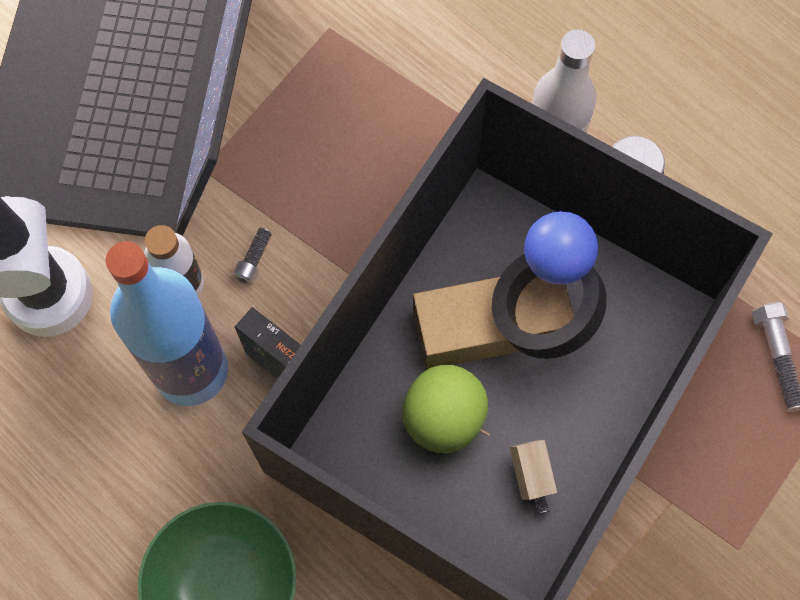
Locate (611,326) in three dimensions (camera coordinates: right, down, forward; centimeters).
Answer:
(21.4, 2.7, 123.2)

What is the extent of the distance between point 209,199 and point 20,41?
28.5 cm

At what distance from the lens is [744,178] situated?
82.09 inches

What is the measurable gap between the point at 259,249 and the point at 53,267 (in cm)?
20.5

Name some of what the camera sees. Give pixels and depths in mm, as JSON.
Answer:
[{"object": "box", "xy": [265, 342], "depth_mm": 1139}]

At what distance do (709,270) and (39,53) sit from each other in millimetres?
753

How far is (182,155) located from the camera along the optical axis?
4.238 feet

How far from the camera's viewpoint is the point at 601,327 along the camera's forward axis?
1.231 m

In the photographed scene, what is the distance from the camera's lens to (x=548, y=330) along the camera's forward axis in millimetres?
1176

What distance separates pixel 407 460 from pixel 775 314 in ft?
1.286

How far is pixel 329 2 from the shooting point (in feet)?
4.490

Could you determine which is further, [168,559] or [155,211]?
[155,211]

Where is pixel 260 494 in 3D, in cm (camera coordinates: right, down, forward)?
(-13.5, 18.9, 118.1)

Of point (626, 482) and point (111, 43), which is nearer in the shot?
point (626, 482)

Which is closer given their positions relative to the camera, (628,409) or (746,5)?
(628,409)

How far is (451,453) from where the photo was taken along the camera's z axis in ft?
3.899

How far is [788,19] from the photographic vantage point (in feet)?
7.187

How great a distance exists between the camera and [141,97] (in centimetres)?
131.6
